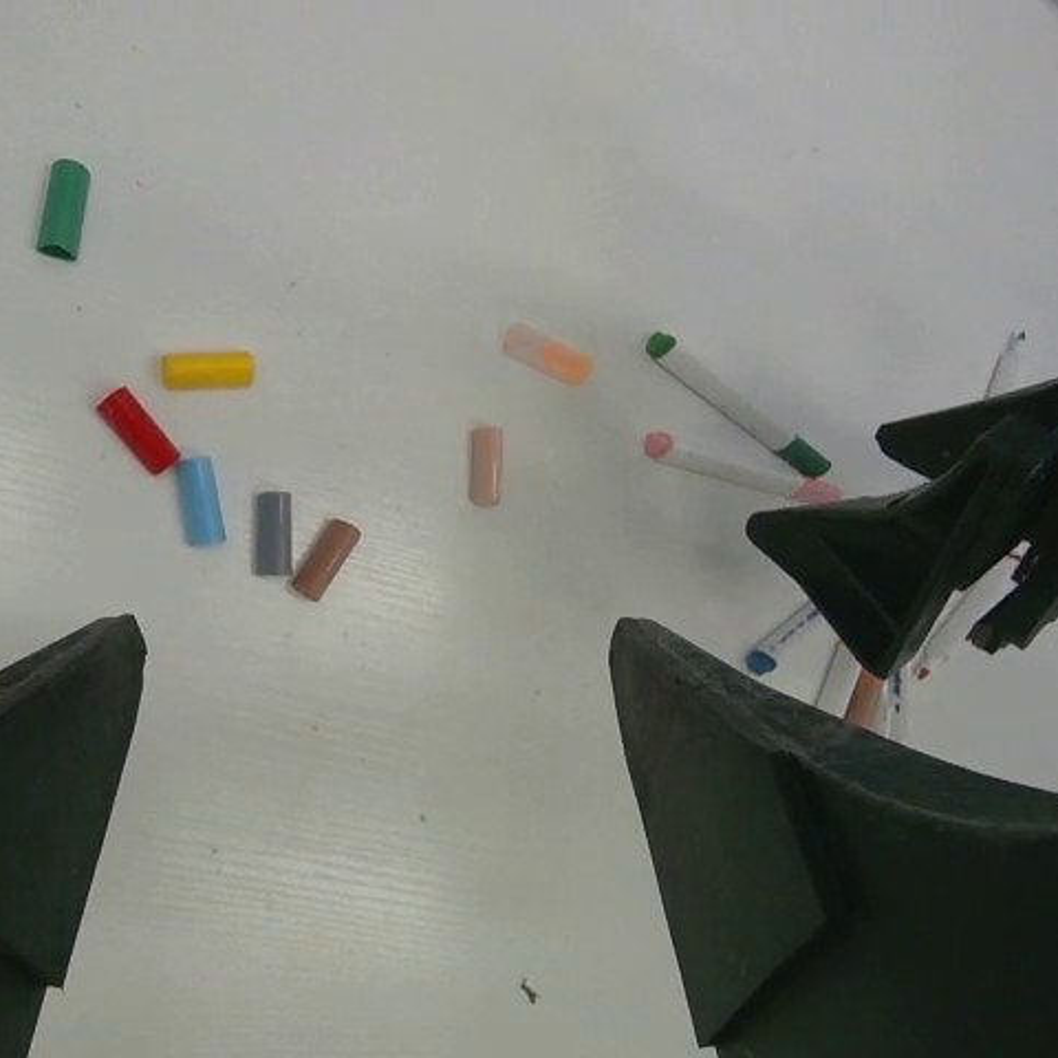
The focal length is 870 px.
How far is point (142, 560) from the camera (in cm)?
29.6
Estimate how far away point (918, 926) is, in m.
0.062
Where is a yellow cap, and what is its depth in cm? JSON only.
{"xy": [186, 369], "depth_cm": 29.6}
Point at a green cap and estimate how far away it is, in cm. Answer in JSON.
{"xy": [796, 452], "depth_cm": 42.6}
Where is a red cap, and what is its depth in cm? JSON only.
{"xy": [122, 408], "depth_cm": 28.7}
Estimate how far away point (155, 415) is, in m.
0.299
